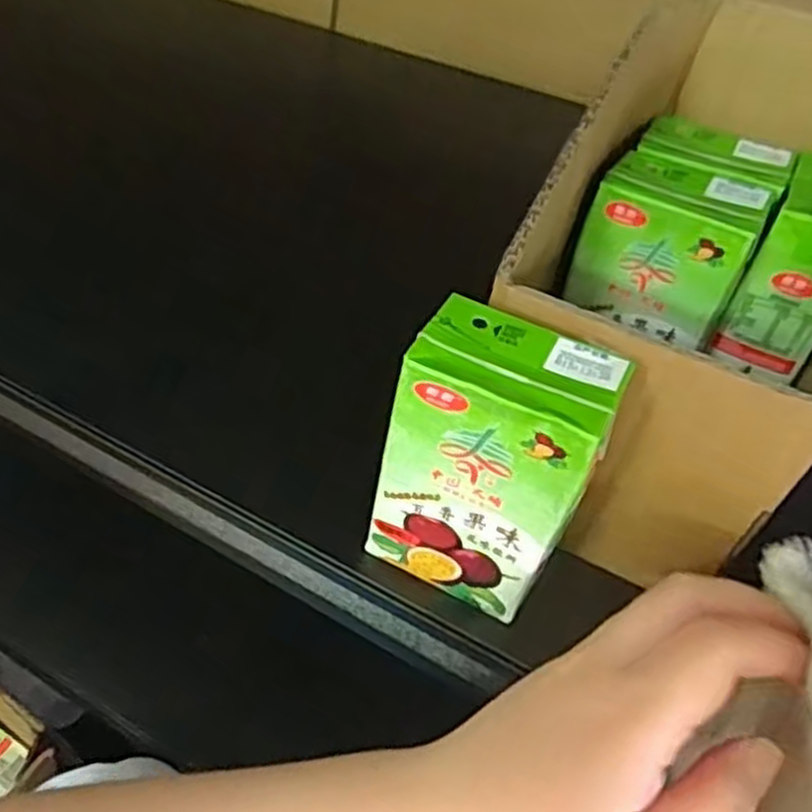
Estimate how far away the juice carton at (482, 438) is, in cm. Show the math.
Endpoints: (532, 322), (431, 585)
Physical size ≈ 10.0 cm
Size in the image = √((532 − 431)² + (585 − 322)²) = 282 px
Focal length ≈ 790 px
Depth = focal length × physical size / size in the image = 790 × 10.0 / 282 = 28.0 cm
